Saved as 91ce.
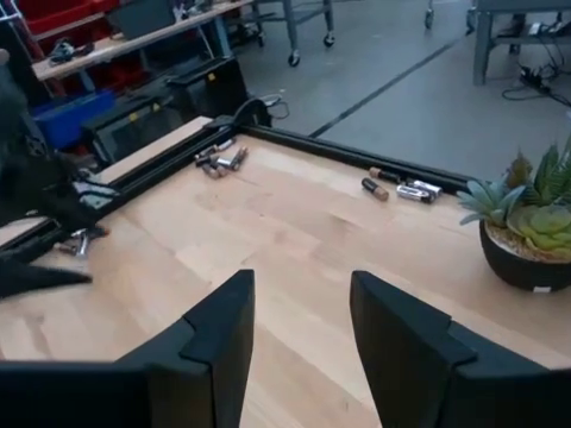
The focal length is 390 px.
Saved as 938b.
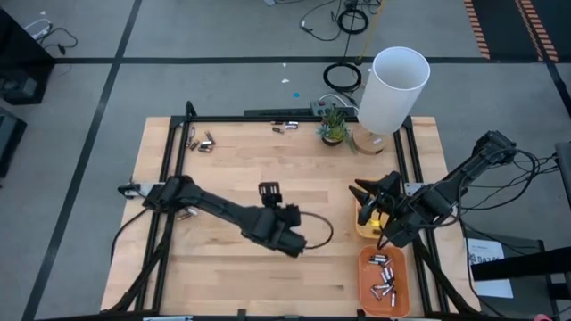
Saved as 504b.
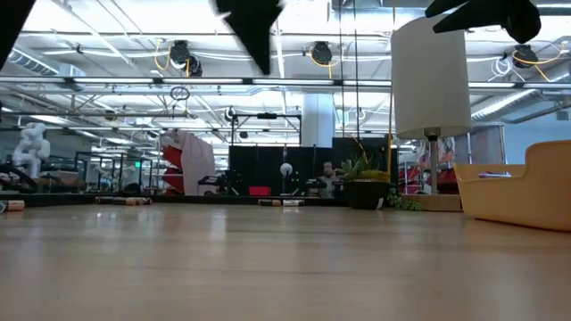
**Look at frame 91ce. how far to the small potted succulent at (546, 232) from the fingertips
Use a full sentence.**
From the end effector fingertips to the small potted succulent at (546, 232) it is 12.4 inches.

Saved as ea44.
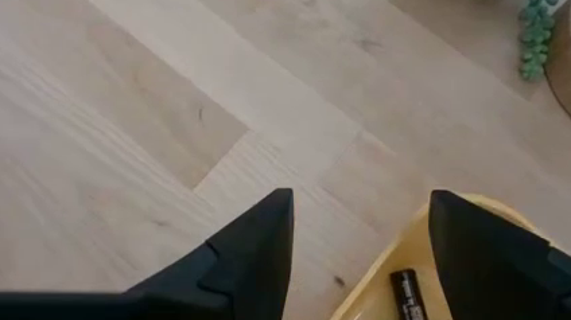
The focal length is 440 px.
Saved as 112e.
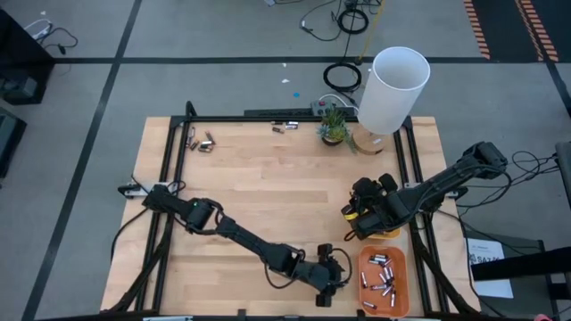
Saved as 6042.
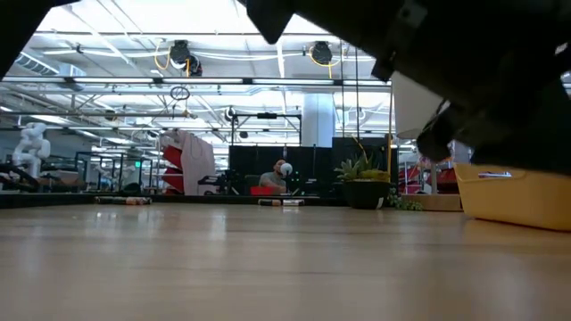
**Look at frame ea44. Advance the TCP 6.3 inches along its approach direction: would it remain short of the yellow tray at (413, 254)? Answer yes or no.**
No

